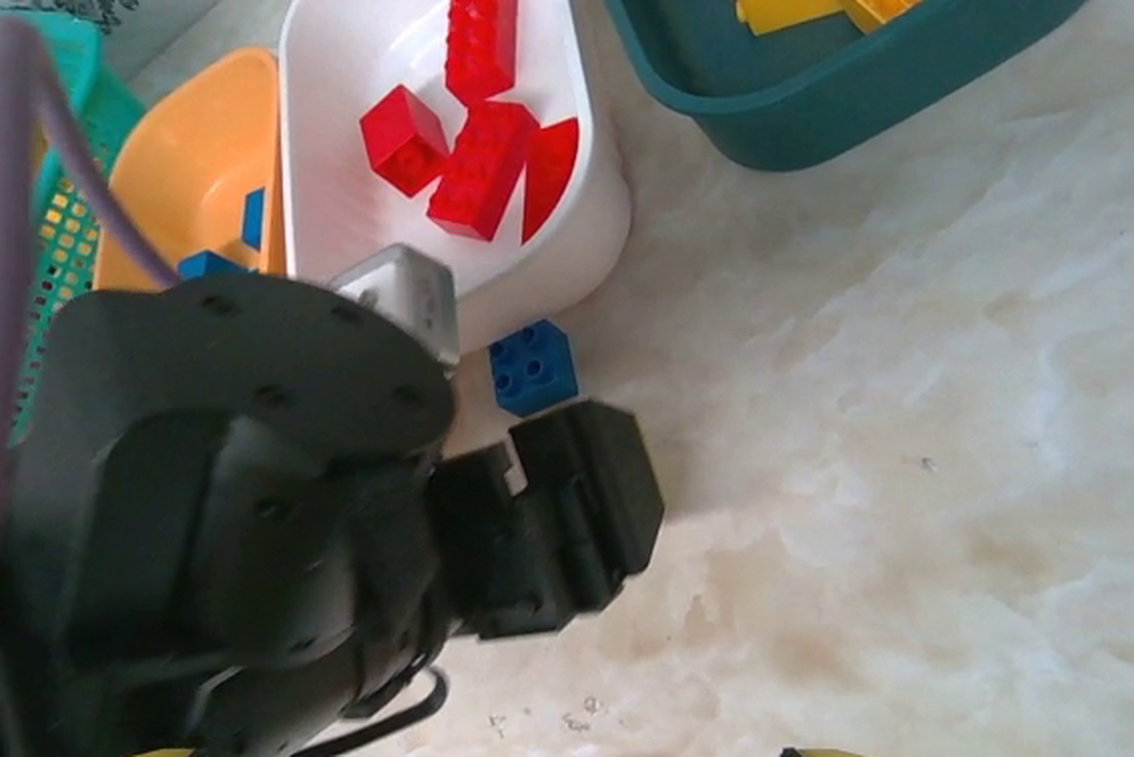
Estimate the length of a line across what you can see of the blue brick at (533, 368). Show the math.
True size ~ 3.6 cm
Endpoints: (495, 384), (571, 354)
Apparent size = sqrt((571 - 495)**2 + (384 - 354)**2) = 82 px
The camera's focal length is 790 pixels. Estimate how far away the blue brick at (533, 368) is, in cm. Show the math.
Distance = focal length * true size / apparent size = 790 * 3.6 / 82 = 34.7 cm
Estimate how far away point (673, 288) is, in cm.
33.4
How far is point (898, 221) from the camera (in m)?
0.288
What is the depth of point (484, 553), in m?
0.242
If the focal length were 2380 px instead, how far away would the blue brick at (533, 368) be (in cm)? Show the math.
Distance = focal length * true size / apparent size = 2380 * 3.6 / 82 = 104.5 cm
